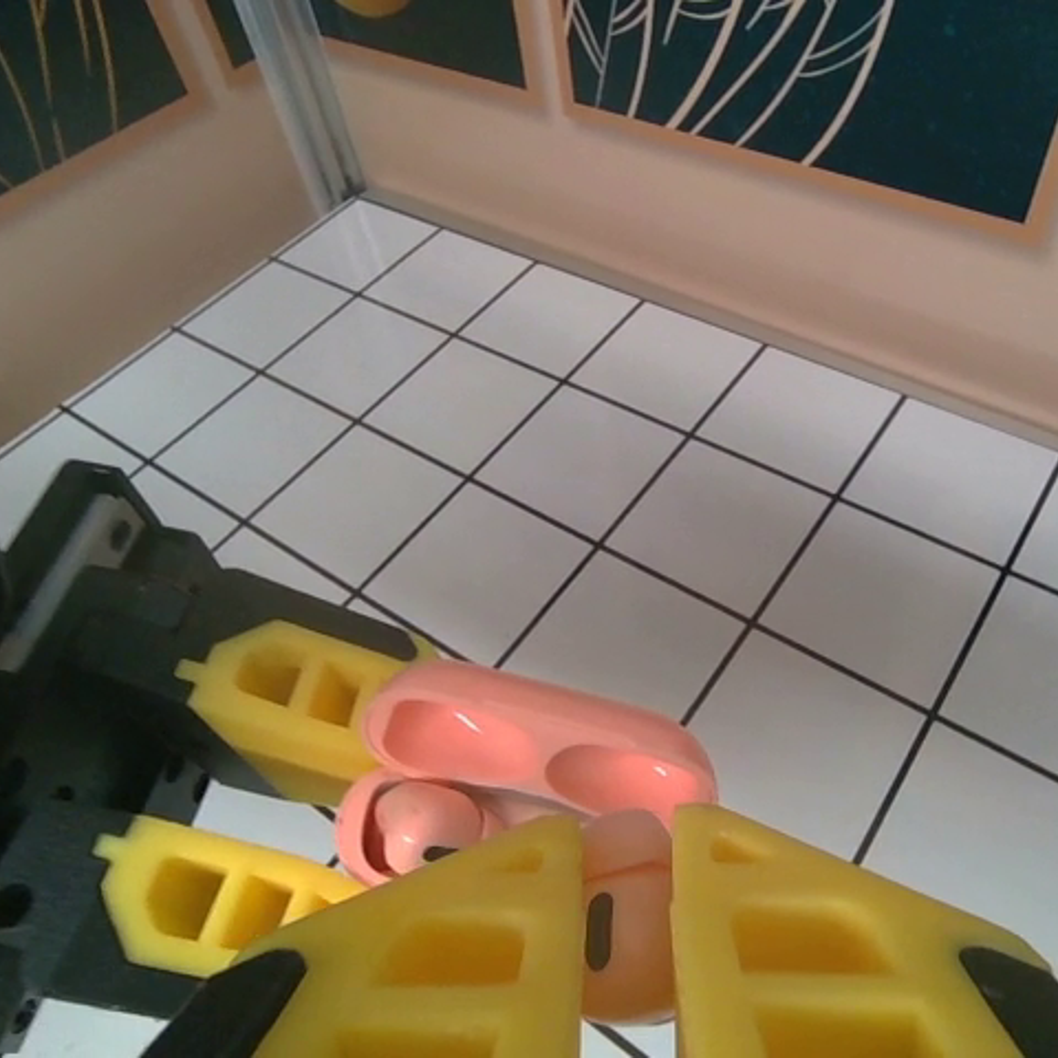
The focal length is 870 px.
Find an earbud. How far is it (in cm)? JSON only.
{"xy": [424, 821], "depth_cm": 13.9}
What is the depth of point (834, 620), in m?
0.46
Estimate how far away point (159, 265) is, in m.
0.70
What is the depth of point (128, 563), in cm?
16.6
